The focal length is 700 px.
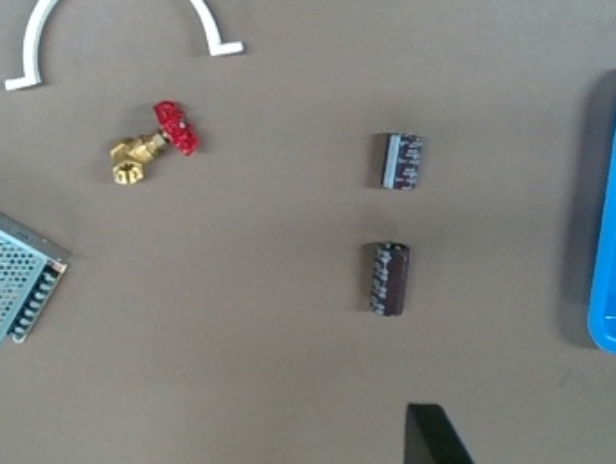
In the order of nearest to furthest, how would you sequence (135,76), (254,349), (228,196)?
(135,76)
(228,196)
(254,349)

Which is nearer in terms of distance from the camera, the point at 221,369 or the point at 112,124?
the point at 112,124

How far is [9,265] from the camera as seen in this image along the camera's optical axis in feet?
1.910

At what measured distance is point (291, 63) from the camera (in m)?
0.603

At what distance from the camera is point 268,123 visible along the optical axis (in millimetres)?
613

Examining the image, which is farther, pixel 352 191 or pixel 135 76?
pixel 352 191

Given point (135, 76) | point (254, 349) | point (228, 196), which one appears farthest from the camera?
point (254, 349)

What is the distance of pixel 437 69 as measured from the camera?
2.042ft

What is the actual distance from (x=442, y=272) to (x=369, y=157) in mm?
131

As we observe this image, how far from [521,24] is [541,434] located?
0.400 m

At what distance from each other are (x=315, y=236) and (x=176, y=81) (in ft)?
0.615

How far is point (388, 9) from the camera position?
23.75 inches

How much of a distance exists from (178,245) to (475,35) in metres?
0.324

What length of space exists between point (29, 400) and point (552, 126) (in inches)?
21.53

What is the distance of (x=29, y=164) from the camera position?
59.2cm

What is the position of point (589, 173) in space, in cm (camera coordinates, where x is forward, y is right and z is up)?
(66.7, 26.0, 5.5)

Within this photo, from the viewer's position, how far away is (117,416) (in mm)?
662

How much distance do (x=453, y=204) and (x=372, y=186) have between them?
0.256 ft

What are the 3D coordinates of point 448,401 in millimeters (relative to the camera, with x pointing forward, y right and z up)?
(706, 134, -164)

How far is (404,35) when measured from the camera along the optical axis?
2.004ft

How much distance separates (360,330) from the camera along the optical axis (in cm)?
67.4

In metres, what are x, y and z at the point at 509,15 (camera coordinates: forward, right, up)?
(0.620, 0.177, 0.192)
